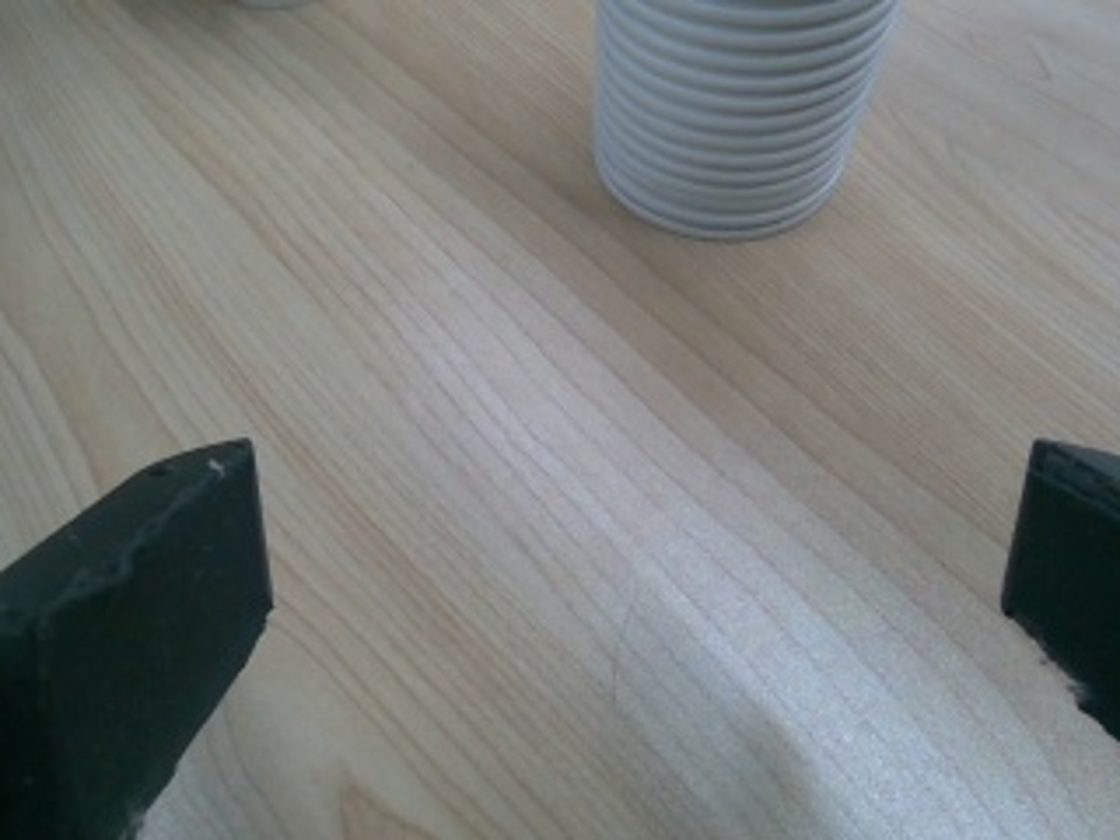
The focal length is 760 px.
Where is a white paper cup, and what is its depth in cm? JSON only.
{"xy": [733, 78], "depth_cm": 16.6}
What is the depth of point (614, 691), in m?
0.150
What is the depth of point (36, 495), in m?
0.177
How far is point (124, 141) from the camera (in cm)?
24.0
